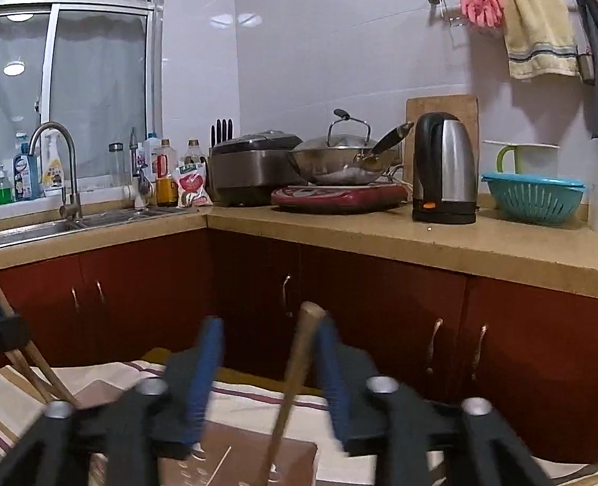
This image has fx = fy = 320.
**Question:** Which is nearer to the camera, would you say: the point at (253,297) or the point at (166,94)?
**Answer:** point at (253,297)

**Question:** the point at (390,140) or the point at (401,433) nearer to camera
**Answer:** point at (401,433)

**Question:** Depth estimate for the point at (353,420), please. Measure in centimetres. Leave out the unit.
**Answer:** 7.3

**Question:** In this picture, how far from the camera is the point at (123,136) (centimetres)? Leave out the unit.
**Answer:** 133.9

